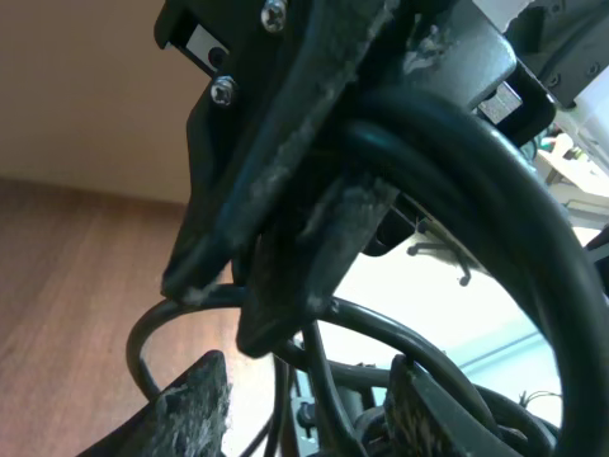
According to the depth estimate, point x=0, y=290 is 54.4 cm from the camera.
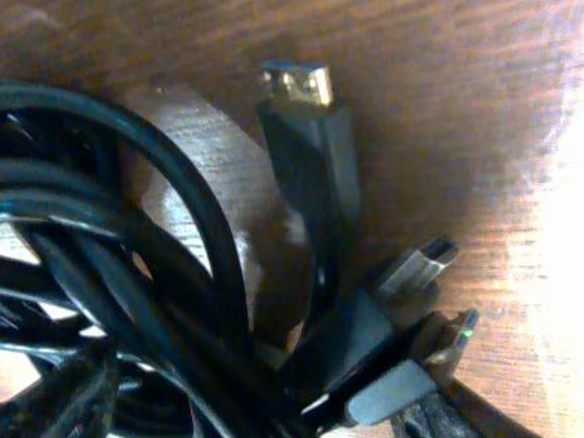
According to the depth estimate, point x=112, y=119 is 6.8 cm from the camera.
